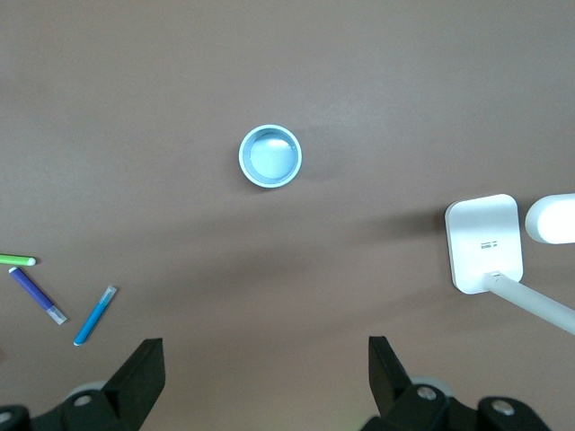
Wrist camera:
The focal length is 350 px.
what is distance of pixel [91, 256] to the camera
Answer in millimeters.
Somewhere near 625 millimeters.
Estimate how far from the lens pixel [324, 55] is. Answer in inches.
22.3 inches or so.
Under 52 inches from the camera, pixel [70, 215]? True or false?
true
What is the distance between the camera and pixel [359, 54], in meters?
Looks like 0.566 meters.
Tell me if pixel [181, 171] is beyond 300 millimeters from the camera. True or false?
true
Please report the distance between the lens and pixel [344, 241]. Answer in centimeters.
It's 61.4 centimeters away.
